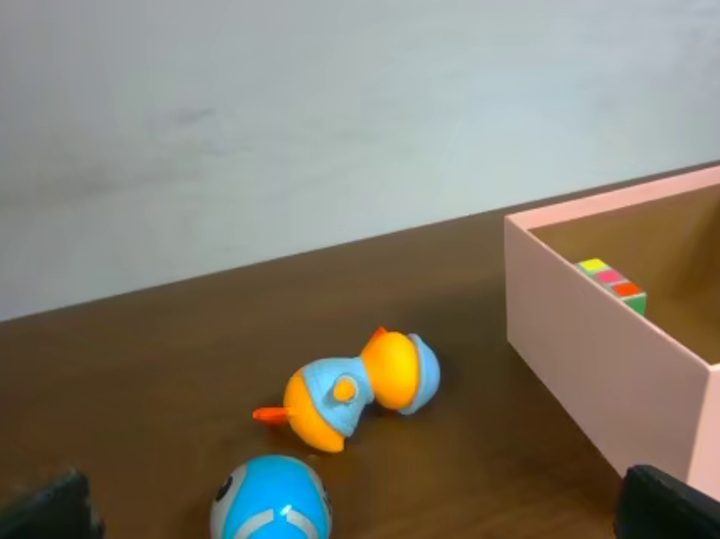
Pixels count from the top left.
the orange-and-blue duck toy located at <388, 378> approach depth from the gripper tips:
22.0 cm
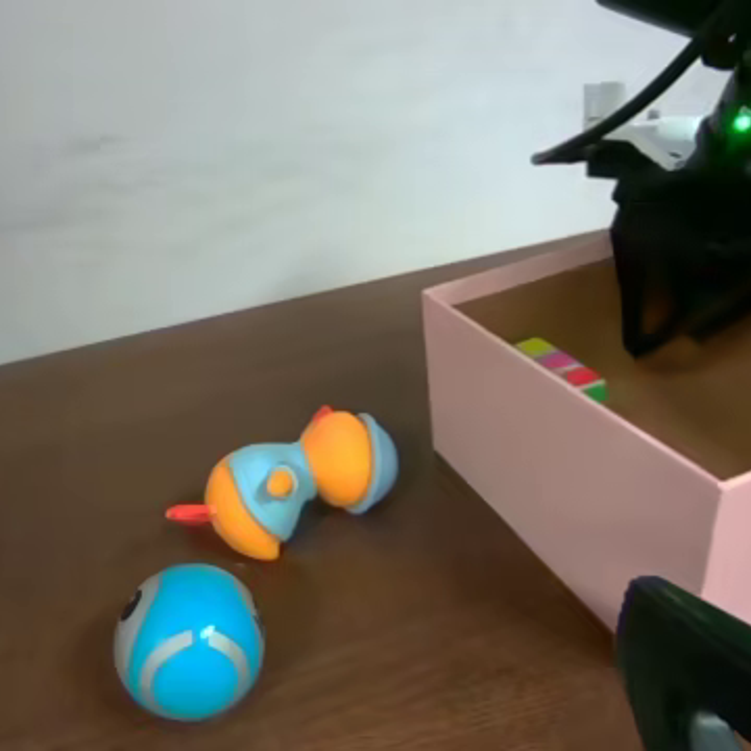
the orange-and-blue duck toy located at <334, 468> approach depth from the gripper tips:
22.0 cm
